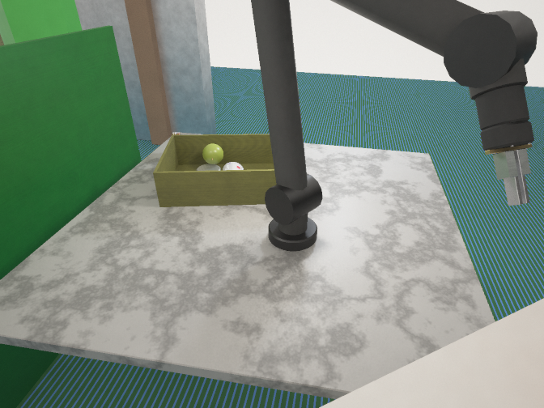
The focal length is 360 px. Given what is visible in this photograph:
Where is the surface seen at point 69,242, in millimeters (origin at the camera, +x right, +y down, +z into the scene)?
(-542, 103, 1004)

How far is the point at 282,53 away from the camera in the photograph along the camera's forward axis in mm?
770

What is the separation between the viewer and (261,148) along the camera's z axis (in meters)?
1.373

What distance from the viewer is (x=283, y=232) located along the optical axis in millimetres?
973

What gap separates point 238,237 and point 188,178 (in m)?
0.246

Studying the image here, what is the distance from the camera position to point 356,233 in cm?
102.7

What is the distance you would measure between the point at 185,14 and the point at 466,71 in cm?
247.3

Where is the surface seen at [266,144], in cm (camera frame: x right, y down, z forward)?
(-1.9, -22.3, 136.5)

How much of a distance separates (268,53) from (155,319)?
24.04 inches

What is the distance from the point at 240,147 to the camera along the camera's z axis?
1.367 meters

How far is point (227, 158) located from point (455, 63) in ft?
3.125

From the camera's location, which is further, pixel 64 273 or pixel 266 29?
pixel 64 273

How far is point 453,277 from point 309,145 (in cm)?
86.8

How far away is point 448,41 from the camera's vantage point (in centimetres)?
55.0

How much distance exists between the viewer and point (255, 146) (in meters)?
1.368

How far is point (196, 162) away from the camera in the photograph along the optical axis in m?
1.392

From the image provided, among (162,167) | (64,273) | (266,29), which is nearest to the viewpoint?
(266,29)

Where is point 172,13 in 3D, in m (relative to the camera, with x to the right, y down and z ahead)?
(-0.691, -1.332, 2.578)

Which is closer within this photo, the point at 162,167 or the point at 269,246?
the point at 269,246

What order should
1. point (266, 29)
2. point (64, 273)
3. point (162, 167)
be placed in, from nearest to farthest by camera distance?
point (266, 29) → point (64, 273) → point (162, 167)

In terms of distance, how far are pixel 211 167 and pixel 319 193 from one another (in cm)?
50.6

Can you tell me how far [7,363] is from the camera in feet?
3.912
